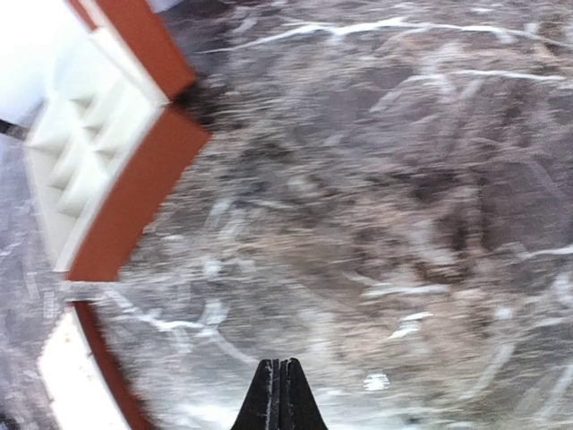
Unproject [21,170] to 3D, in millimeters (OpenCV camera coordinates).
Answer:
(-519, -91, 465)

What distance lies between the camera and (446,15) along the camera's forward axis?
175 millimetres

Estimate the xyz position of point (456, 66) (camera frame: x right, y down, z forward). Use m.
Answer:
(0.122, -0.102, 0.168)

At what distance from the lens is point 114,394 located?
221mm

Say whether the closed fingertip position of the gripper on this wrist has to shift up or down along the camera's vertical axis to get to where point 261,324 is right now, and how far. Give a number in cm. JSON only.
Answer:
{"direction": "down", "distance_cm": 2.1}

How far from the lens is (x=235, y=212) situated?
22.0 cm

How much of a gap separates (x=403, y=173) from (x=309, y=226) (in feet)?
0.223

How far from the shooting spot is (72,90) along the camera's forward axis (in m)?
0.303

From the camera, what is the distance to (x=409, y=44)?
184 mm

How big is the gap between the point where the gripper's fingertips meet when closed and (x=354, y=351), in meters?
0.093

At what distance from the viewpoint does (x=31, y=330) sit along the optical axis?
352mm

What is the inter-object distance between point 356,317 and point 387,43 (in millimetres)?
191

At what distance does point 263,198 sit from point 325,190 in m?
0.044

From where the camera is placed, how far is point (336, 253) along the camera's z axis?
0.185 meters

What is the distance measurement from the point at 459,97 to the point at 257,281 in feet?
0.601

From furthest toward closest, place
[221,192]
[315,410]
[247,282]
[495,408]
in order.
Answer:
[221,192], [247,282], [495,408], [315,410]

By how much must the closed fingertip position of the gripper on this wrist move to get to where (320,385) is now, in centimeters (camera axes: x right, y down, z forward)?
(2.6, 5.5, 7.9)

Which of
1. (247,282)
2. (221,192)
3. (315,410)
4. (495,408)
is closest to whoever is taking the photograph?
(315,410)

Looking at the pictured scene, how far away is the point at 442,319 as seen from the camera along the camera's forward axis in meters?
0.151

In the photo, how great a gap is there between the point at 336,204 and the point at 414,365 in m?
0.110

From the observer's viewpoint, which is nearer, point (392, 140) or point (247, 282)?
point (392, 140)

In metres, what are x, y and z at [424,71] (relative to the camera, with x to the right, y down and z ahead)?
(0.100, -0.099, 0.178)

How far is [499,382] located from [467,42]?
224mm

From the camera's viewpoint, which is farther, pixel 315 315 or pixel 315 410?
pixel 315 315

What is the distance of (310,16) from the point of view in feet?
0.738

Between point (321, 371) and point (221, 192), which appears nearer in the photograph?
point (321, 371)

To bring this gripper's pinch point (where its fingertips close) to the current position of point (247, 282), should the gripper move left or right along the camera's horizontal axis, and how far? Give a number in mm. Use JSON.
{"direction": "left", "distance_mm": 21}
